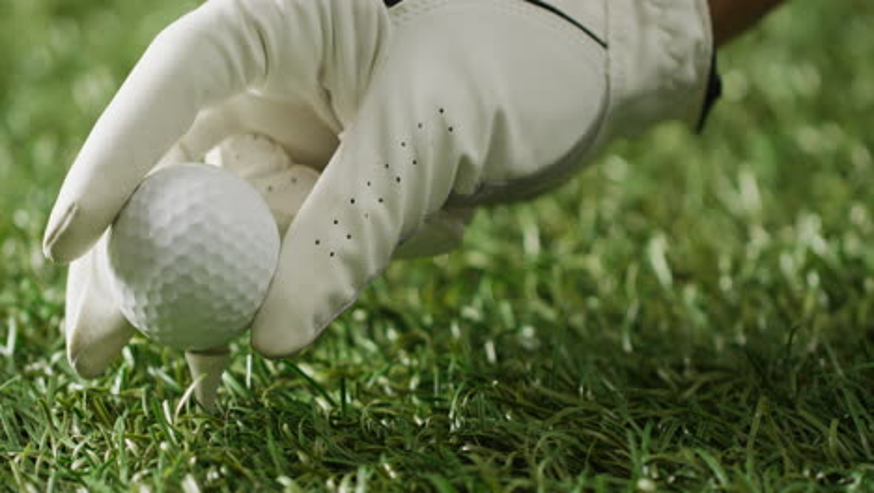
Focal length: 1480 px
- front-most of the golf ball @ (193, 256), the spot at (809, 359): The golf ball @ (193, 256)
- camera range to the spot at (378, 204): 37 centimetres
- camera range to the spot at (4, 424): 38 centimetres
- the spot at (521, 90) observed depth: 39 centimetres
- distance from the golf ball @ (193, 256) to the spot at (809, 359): 19 centimetres
